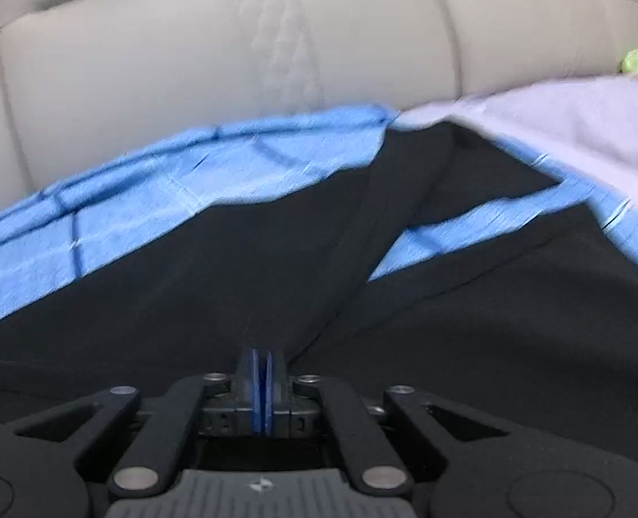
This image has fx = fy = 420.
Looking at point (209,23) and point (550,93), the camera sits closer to point (209,23).
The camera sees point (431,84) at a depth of 591 millimetres.
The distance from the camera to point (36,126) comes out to 382 millimetres.
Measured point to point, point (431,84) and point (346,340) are 518 millimetres apart.
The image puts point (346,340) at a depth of 201 millimetres.
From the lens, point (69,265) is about 272 millimetres away.
